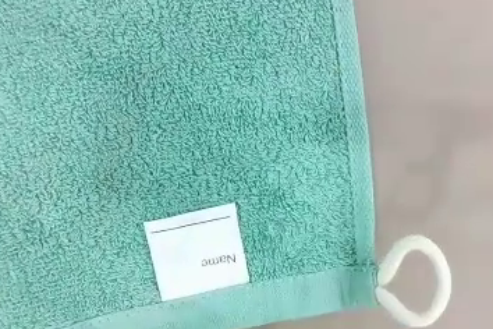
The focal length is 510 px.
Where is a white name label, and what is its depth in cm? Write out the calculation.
Location: (195, 251)
Opposite edges: (151, 262), (241, 242)
Apparent size = √((241 − 151)² + (262 − 242)²) = 92 px
Physical size ≈ 3.3 cm
Depth = focal length × physical size / apparent size = 510 × 3.3 / 92 = 18.3 cm
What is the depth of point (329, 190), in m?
0.182
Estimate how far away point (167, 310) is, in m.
0.181
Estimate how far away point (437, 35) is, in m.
0.176
